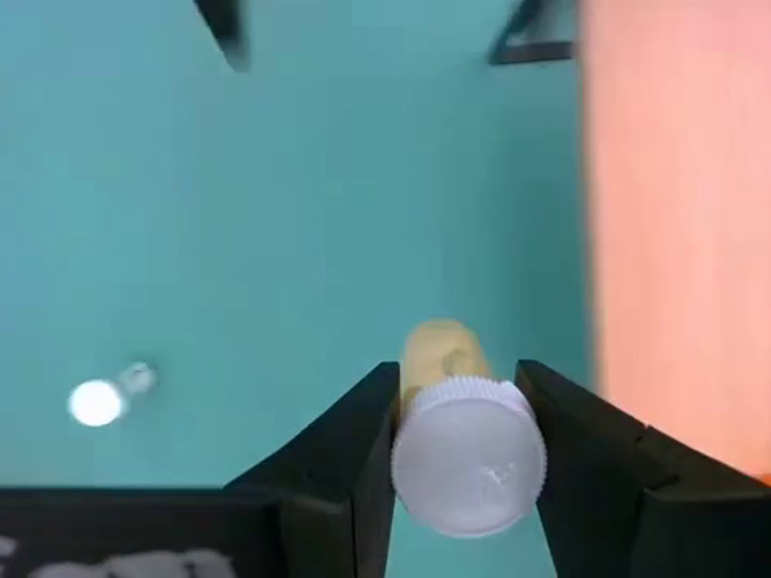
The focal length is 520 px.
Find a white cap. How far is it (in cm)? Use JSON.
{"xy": [469, 448], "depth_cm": 8.4}
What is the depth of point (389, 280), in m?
0.356
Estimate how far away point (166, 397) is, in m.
0.357
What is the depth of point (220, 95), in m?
0.337
